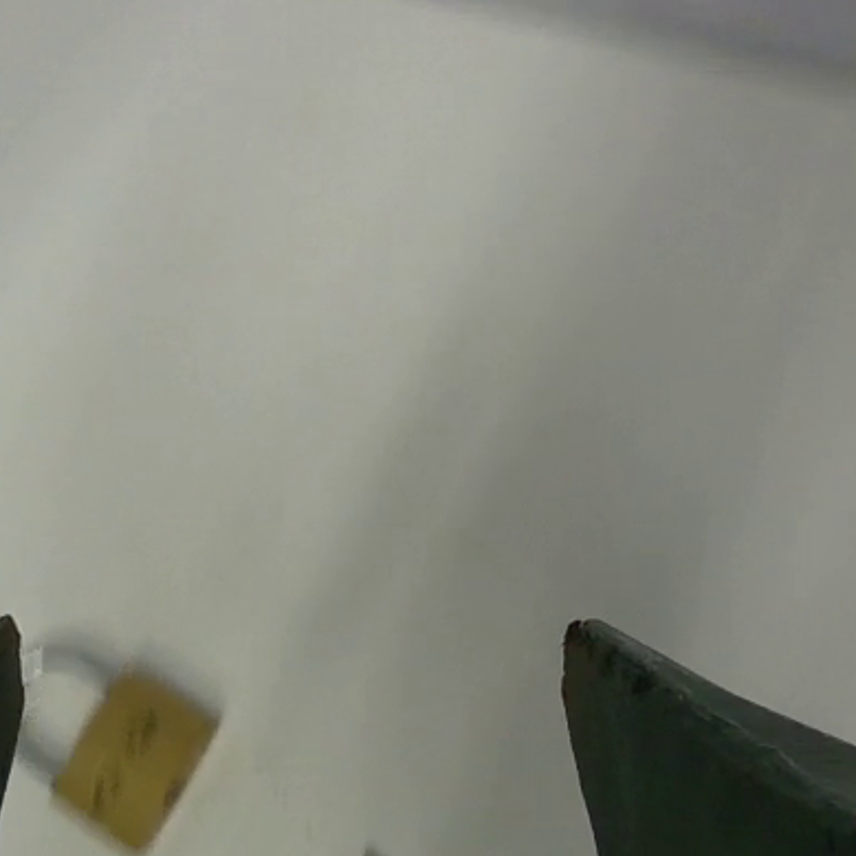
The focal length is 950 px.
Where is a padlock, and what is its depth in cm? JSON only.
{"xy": [119, 780], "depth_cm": 41.0}
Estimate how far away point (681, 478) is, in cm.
40.1
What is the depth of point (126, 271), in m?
0.51
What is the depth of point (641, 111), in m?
0.46
